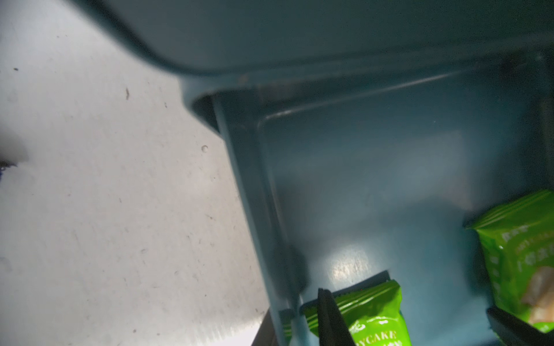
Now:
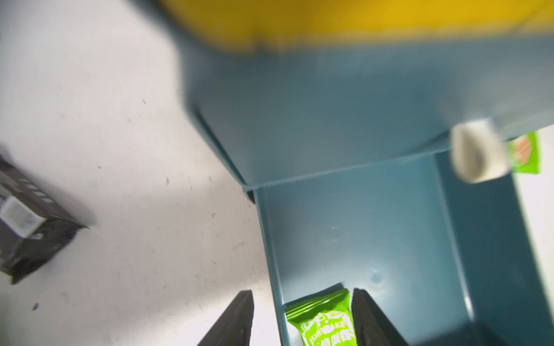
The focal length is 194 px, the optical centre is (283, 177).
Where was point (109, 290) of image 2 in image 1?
[64, 254]
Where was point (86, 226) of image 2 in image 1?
[14, 163]
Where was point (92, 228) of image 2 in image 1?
[23, 166]
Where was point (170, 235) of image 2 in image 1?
[143, 178]
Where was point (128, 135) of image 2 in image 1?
[56, 14]
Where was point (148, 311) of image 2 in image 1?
[124, 282]
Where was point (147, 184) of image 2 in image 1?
[98, 98]
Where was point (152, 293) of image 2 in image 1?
[126, 258]
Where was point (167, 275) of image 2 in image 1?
[144, 234]
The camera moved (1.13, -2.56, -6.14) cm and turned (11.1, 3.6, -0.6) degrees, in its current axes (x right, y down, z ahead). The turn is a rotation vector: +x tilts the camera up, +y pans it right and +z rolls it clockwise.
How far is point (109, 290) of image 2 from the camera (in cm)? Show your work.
Match in image 1: (64, 254)
Lens distortion: small, but non-square pixels can throw off triangulation
Depth by eye ~ 14.5 cm
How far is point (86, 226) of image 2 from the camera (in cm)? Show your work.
Match in image 1: (14, 163)
Lens distortion: small
Without the rotation = (14, 163) rotated by (-11.1, -3.6, 0.6) degrees = (-26, 198)
Shift in x = -26 - 86 = -112 px
Pixels from centre = -26 - 283 = -309 px
Depth = (focal length * move right - pixels from centre * move ahead) / shift = (194 * 1.13 - (-309) * (-6.14)) / (-112) = (219.22 - 1897.26) / (-112) = -1678.04 / (-112) = 15.0 cm
